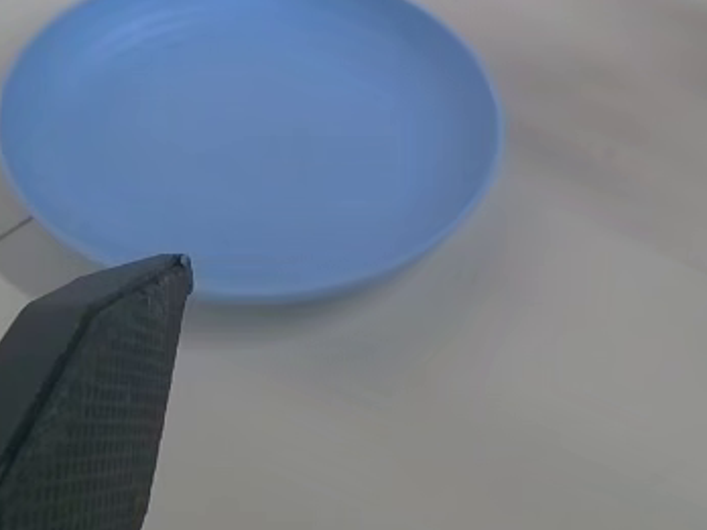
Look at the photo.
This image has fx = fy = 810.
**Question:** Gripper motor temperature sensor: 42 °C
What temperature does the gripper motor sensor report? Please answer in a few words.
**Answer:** 42 °C

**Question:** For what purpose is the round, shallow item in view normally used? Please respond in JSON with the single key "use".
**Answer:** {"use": "holding or serving food"}

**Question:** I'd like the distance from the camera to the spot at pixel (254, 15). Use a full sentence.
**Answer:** In camera coordinates, the spot at pixel (254, 15) has a depth of 36.1 cm.

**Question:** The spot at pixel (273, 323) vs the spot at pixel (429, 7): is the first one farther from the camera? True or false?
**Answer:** false

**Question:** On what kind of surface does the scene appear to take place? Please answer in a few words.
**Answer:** A pale, flat surface

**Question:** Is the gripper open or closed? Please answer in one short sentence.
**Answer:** It cannot be determined with certainty, as only one finger of the gripper is visible.

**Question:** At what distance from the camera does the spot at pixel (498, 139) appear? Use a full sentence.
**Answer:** The distance between the camera and the spot at pixel (498, 139) comes out to 29.7 cm.

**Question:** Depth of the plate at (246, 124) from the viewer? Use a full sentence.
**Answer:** The image puts the plate at (246, 124) at a depth of 32.0 cm.

